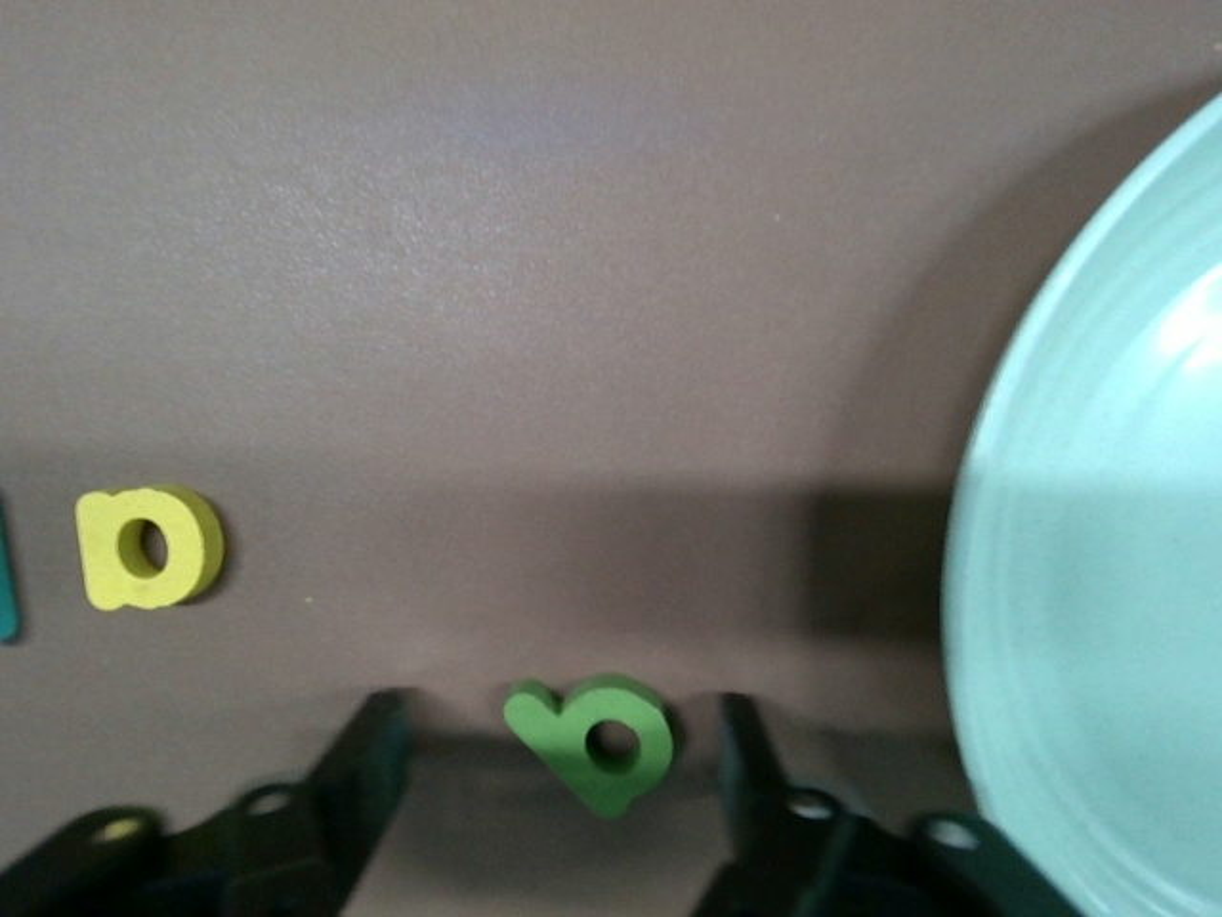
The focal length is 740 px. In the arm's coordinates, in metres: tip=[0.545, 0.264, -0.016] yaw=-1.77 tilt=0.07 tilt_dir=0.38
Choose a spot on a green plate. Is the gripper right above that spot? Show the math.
Green plate: at (1108, 574)
Going straight down, the gripper lands at: (567, 730)
Offset right in the image ≈ 0.107 m
Offset up in the image ≈ 0.038 m
Image right, in the arm's axes = (cos(yaw), sin(yaw)) = (cos(-1.77), sin(-1.77)) = (-0.198, -0.980)
Image up, in the arm's axes = (-sin(yaw), cos(yaw)) = (0.980, -0.198)
Move = offset right × image right + offset up × image up = 0.107 × (-0.198, -0.980) + 0.038 × (0.980, -0.198) = (0.016, -0.112) m
Goal = tip + move = (0.545, 0.264) + (0.016, -0.112) = (0.561, 0.152) m
Length of the move = √(0.016² + (-0.112)²) = 0.113 m
Lined up (within 0.02 m)? 0.113 ≥ 0.02, so no
